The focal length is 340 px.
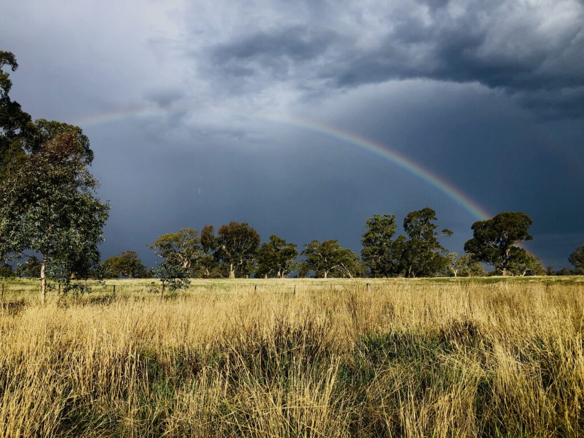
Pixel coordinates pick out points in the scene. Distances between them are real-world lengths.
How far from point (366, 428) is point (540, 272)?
3587 inches

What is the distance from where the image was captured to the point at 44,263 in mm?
11633

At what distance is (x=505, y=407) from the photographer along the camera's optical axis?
3770mm

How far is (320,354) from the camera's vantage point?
5.56 metres

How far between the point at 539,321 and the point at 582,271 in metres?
92.4

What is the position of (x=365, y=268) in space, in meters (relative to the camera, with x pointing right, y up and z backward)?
(16.42, -10.97, -75.56)

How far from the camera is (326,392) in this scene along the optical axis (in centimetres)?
329

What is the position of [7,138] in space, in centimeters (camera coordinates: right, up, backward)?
(-2021, 573, -2411)

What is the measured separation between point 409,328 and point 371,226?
48837 millimetres

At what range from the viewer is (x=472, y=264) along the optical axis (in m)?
57.1

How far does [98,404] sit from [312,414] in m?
2.70

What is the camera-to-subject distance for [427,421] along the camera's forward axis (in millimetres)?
3168

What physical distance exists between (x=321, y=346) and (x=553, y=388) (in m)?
3.14

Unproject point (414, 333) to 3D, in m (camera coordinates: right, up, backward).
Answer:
(2.60, -2.43, -7.19)

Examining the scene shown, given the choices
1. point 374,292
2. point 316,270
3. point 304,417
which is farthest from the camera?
point 316,270

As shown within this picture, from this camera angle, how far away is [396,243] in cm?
5347

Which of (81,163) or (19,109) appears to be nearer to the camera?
(81,163)

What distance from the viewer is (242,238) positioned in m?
69.0

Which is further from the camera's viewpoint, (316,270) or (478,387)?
(316,270)

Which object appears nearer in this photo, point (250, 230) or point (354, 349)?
point (354, 349)

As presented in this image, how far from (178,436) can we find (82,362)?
2668mm

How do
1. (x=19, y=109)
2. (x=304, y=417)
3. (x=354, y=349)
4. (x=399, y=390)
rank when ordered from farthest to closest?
(x=19, y=109) > (x=354, y=349) > (x=399, y=390) > (x=304, y=417)

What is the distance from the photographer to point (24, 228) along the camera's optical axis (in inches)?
427
